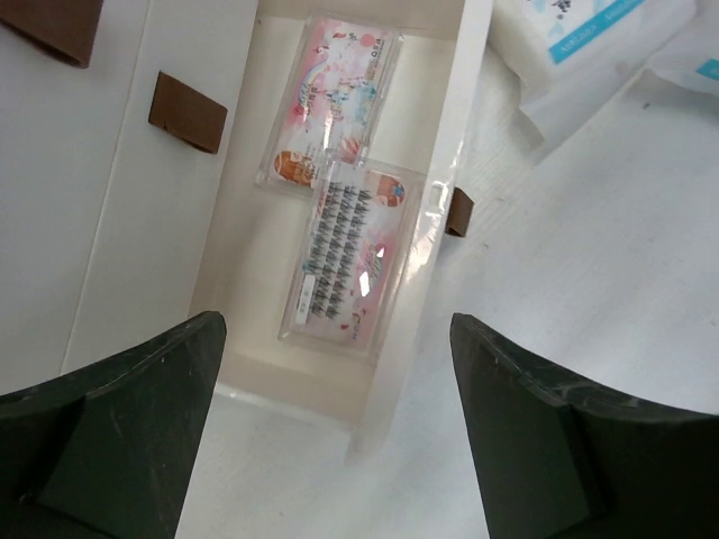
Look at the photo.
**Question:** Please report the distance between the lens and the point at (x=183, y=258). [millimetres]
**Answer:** 212

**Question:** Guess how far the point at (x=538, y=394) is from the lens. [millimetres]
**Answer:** 80

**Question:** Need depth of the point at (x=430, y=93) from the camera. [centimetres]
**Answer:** 28.6

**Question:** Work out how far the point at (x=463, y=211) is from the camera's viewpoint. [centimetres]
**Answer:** 23.7

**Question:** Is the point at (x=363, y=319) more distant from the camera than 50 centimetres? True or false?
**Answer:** false

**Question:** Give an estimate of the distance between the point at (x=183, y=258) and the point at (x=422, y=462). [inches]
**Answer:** 7.4

